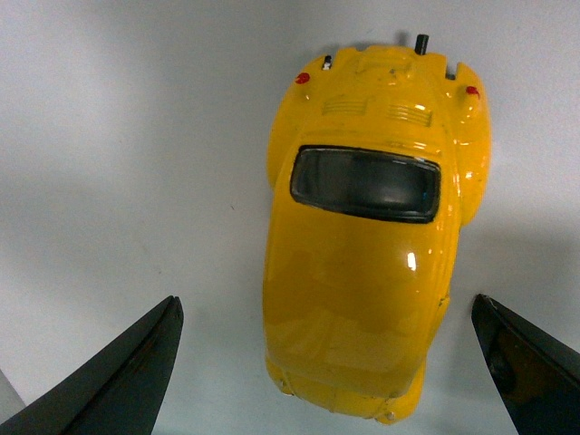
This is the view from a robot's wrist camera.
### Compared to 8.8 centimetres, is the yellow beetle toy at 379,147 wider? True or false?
false

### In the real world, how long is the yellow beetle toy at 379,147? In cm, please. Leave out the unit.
9.0

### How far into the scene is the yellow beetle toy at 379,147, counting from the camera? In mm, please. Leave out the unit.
64

